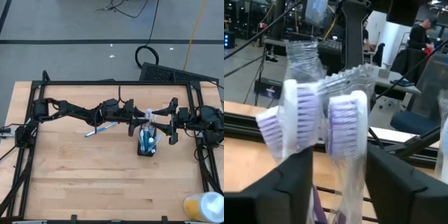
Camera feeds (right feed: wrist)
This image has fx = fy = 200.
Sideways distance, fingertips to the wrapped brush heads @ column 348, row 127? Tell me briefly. Roughly 0.5cm right.
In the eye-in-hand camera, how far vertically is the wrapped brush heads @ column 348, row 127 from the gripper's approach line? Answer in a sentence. You need 1.7cm up.
